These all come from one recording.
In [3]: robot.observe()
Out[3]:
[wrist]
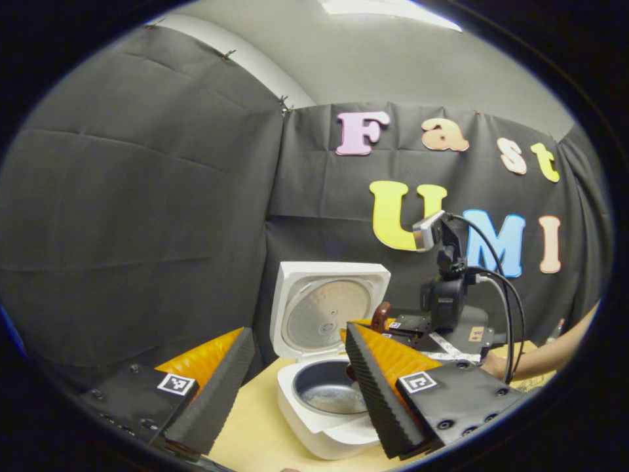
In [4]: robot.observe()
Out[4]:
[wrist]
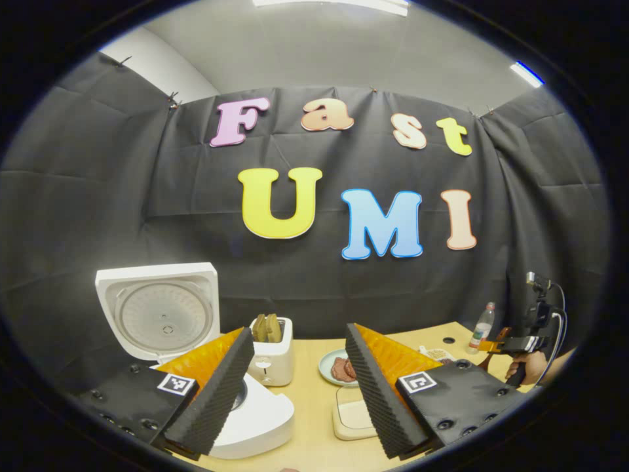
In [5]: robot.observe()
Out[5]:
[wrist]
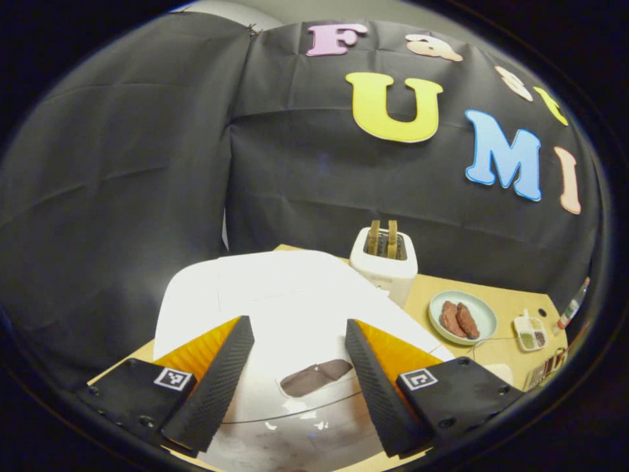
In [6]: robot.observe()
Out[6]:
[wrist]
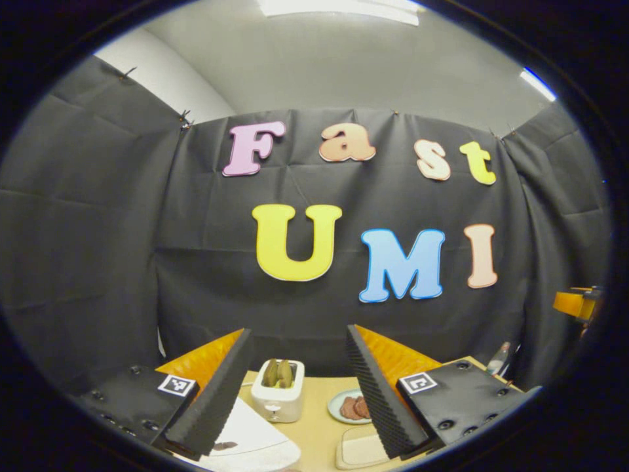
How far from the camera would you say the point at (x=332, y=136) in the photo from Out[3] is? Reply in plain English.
Its depth is about 39.8in.
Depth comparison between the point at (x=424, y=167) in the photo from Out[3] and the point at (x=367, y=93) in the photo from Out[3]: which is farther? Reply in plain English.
the point at (x=367, y=93) in the photo from Out[3]
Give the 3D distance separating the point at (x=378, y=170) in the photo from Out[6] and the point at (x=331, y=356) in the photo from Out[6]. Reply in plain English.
That's roughly 30.2in.
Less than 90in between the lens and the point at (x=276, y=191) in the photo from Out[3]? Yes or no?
Yes
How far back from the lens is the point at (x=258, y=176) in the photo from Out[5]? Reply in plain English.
I'd say 26.6in.
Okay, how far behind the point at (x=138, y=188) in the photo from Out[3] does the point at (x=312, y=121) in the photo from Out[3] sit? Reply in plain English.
Estimated 24.0in.
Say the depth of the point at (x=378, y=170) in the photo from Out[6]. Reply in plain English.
Close to 27.5in.
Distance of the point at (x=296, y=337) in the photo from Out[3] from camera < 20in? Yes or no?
Yes
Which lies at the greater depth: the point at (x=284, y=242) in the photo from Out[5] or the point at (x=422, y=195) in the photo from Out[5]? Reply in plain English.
That's the point at (x=284, y=242) in the photo from Out[5].
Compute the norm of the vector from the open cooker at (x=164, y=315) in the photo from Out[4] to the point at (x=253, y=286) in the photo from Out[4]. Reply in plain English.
It's about 20.5in.
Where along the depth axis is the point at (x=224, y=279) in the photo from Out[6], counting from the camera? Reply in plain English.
Looks like 26.2in.
